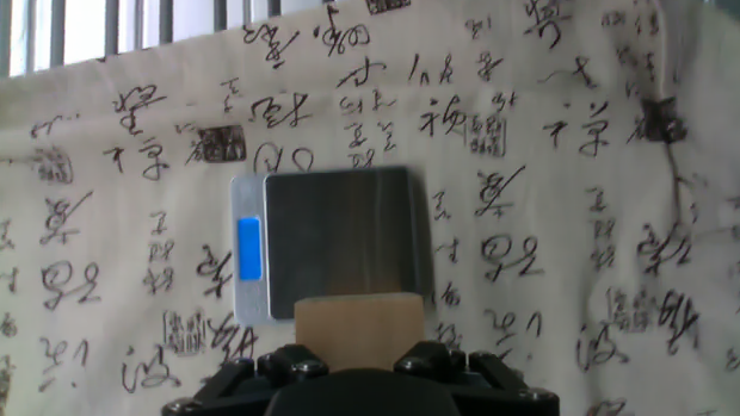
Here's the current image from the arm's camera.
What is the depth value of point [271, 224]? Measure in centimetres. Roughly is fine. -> It's about 35cm away.
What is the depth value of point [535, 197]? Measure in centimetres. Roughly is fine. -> It's about 37cm away.
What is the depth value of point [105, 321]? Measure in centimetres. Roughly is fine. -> It's about 36cm away.
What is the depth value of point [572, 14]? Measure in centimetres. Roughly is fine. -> It's about 38cm away.
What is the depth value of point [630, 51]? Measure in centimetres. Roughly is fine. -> It's about 37cm away.
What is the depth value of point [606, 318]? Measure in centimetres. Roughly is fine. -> It's about 36cm away.
